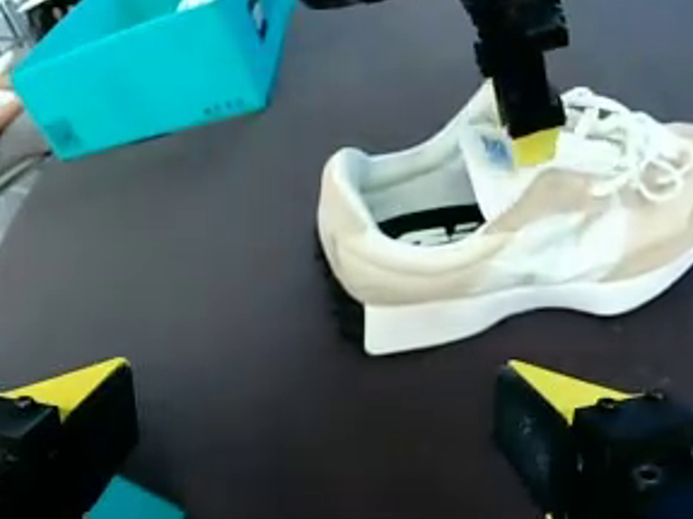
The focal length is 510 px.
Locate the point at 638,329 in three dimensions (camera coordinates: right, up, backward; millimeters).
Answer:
(179, -49, -278)

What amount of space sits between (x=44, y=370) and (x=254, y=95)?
1.151 ft

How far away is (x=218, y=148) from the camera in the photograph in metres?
0.511

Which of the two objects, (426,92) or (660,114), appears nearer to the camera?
(660,114)

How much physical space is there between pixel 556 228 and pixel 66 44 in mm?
674

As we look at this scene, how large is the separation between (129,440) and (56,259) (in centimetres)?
43.3

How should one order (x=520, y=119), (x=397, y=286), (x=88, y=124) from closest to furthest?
(x=520, y=119), (x=397, y=286), (x=88, y=124)

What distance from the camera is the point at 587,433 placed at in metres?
0.073

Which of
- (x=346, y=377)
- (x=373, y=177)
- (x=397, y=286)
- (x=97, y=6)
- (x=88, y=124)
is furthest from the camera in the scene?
(x=97, y=6)

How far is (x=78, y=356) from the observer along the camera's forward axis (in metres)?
0.378

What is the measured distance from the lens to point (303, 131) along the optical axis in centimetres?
49.1

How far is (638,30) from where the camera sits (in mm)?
459

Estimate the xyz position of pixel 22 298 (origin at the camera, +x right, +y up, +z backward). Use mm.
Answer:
(-322, -51, -441)

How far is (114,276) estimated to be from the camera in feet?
1.406

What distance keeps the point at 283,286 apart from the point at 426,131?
0.190 metres

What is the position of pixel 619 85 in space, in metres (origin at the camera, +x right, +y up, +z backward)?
(0.262, 0.154, -0.415)

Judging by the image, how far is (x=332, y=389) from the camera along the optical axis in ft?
1.029

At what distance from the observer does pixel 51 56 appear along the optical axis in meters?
0.565

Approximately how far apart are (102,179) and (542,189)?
48.7 cm

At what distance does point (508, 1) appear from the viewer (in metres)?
0.168

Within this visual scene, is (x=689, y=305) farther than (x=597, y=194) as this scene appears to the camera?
Yes

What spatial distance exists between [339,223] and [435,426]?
0.426ft

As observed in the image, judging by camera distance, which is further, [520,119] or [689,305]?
[689,305]
